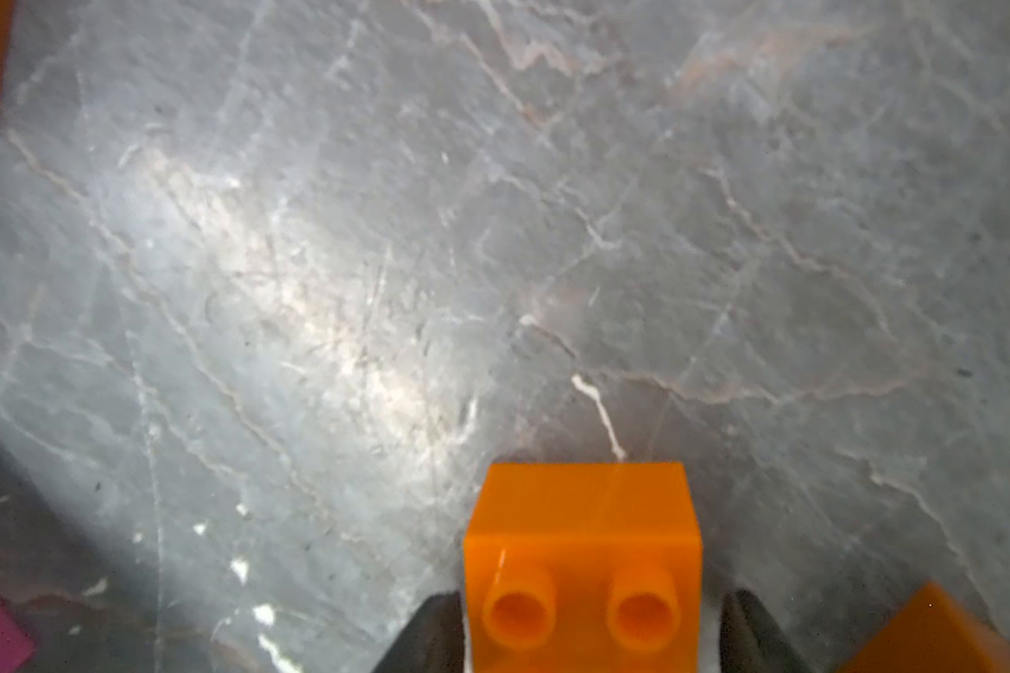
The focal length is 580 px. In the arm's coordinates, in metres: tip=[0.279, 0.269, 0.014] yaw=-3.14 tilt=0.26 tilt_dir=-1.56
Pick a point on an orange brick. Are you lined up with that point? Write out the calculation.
Orange brick: at (582, 512)
Where the gripper would land: (591, 622)
Offset right in the image: about -0.002 m
Offset up in the image: about 0.024 m
Image right, in the arm's axes = (cos(yaw), sin(yaw)) = (cos(-3.14), sin(-3.14)) = (-1.000, -0.002)
Image up, in the arm's axes = (-sin(yaw), cos(yaw)) = (0.002, -1.000)
Move = offset right * image right + offset up * image up = -0.002 * (-1.000, -0.002) + 0.024 * (0.002, -1.000) = (0.002, -0.024) m
Target = tip + move = (0.279, 0.269) + (0.002, -0.024) = (0.281, 0.245) m
Distance to move = sqrt(0.002^2 + (-0.024)^2) = 0.024 m
Lined up (within 0.02 m)? 0.024 >= 0.02, so no
